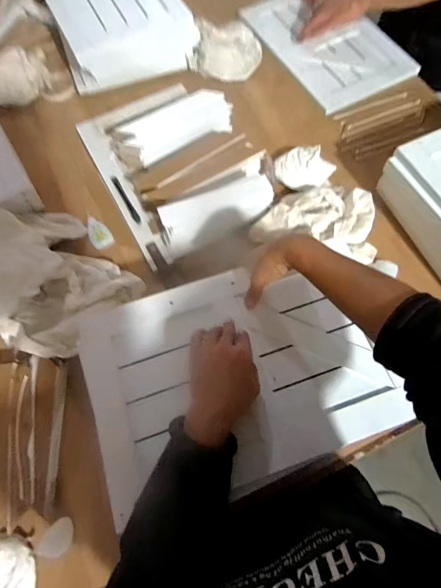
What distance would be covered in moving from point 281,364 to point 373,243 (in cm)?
37.0

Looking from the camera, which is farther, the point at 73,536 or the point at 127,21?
the point at 127,21

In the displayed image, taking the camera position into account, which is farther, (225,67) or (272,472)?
(225,67)

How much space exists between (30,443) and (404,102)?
1014mm

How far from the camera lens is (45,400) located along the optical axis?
501 mm

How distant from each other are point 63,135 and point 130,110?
167 millimetres

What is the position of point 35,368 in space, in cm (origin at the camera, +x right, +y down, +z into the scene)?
(-29.7, 12.0, 51.9)

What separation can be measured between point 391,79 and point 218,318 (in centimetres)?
74.8

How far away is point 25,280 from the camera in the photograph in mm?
550

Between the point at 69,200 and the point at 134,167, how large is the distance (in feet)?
0.515

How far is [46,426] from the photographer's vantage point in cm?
49.0

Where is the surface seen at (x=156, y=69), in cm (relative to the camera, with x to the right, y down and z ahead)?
(-15.7, -55.2, 79.2)

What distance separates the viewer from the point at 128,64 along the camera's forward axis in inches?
29.86

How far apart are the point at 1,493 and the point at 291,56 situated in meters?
1.082

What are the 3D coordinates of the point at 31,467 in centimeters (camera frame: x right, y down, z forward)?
(-27.4, 25.2, 46.6)

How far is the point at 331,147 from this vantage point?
72.9 centimetres

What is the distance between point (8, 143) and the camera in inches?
28.56

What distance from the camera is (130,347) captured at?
448 mm

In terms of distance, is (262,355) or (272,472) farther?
(262,355)

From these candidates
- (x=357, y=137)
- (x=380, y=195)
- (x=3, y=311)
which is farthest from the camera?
(x=357, y=137)

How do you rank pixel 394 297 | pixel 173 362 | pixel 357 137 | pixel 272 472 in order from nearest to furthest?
1. pixel 394 297
2. pixel 272 472
3. pixel 173 362
4. pixel 357 137

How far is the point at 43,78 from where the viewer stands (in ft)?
2.615

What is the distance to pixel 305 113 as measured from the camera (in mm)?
763
